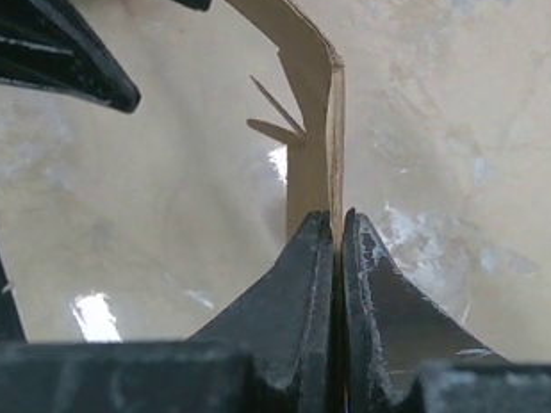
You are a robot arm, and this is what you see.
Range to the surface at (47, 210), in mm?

Its depth is about 546 mm.

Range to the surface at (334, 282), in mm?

Its depth is about 107 mm.

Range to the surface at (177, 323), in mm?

Its depth is about 503 mm.

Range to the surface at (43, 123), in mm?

Its depth is about 576 mm.

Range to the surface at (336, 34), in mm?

Its depth is about 580 mm.

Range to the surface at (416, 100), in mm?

Its depth is about 548 mm.

